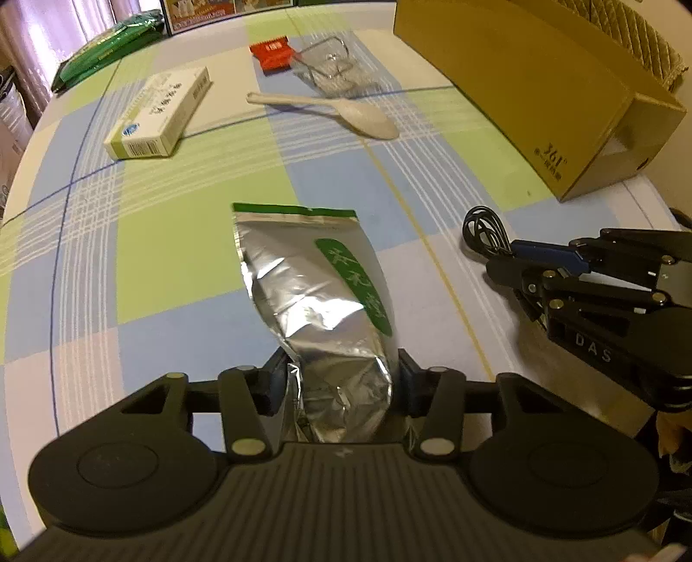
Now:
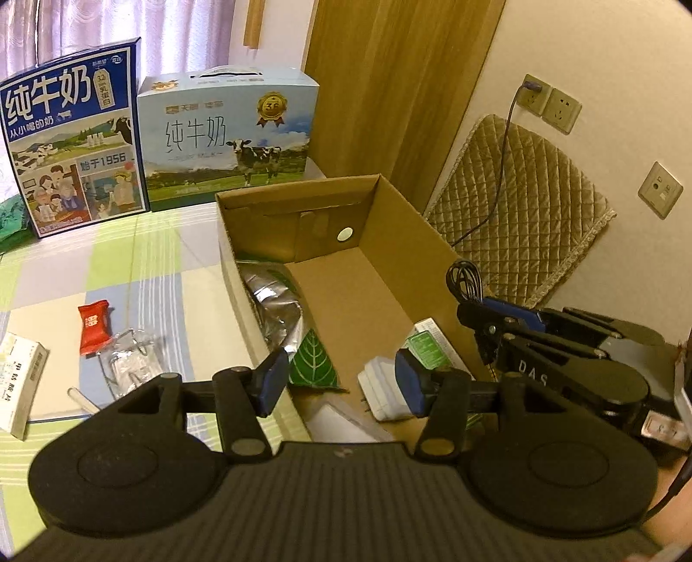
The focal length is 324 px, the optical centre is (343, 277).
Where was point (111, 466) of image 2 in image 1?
on the gripper
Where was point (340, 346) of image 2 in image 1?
hidden
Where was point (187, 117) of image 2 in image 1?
out of view
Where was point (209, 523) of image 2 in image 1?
on the gripper
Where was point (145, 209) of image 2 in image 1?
[293, 4]
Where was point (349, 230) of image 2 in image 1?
hidden
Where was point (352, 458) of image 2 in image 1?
on the gripper
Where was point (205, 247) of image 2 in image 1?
[367, 20]
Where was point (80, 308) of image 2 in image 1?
[253, 47]
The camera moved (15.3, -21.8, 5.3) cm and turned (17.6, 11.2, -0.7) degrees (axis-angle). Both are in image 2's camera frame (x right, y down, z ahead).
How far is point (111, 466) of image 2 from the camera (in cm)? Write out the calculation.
Same point in image 1: it moves with the camera, so can't triangulate
Depth: about 4.3 cm
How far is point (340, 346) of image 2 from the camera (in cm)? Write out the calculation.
Same point in image 1: hidden, so can't triangulate
Depth: about 37.5 cm
